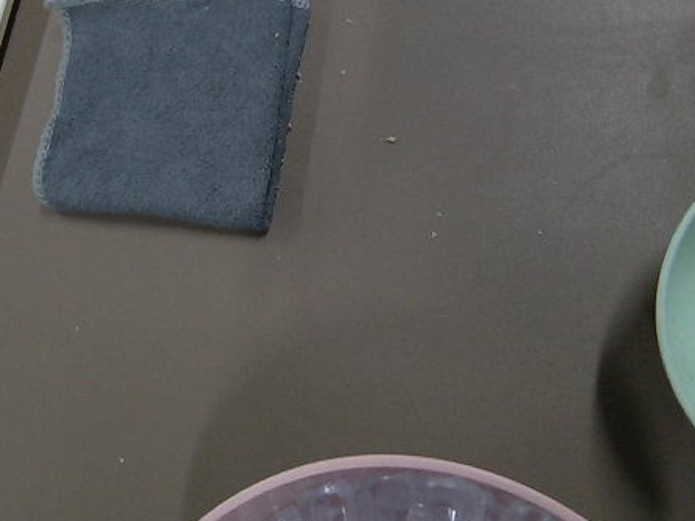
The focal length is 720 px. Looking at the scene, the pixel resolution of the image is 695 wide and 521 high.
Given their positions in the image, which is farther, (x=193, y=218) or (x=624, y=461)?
(x=193, y=218)

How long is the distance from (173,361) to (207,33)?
0.163m

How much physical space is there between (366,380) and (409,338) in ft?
0.090

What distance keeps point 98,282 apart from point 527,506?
0.766 ft

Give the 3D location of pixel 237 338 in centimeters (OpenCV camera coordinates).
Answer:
(-5.2, 3.7, 33.9)

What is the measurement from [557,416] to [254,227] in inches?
6.27

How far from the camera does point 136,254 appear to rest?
0.355m

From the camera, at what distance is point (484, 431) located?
31.1cm

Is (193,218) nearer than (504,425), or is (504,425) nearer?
(504,425)

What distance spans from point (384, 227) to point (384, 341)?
2.06 inches

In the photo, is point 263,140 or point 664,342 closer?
point 664,342

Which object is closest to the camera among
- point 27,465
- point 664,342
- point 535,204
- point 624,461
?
point 664,342

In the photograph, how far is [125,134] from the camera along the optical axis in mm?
354

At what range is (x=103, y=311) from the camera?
35.3cm

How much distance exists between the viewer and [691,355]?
27.4 centimetres

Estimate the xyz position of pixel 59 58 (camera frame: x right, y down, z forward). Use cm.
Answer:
(-15.4, -10.8, 38.2)

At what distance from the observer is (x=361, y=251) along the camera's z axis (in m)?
0.334

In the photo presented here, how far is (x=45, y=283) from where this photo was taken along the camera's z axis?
0.362 meters

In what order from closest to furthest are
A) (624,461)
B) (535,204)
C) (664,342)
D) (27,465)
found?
(664,342), (624,461), (535,204), (27,465)

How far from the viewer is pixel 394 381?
322mm

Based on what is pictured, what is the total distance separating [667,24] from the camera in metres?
0.324

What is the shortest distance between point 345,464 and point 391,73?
19.5 centimetres

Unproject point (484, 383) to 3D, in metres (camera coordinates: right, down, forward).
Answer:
(0.059, 0.054, 0.314)
